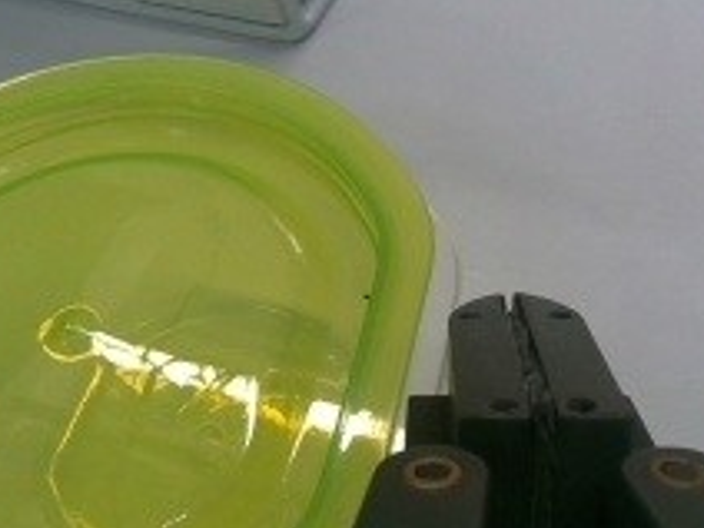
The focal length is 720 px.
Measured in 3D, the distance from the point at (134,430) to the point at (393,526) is 11.0cm.
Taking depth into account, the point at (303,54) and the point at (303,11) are 1.2cm apart.
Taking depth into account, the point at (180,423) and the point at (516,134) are 11.2cm apart.
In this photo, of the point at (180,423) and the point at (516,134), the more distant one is the point at (516,134).
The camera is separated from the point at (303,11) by 22.1cm.
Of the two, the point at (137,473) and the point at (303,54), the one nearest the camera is the point at (137,473).
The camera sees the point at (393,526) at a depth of 6.3cm.
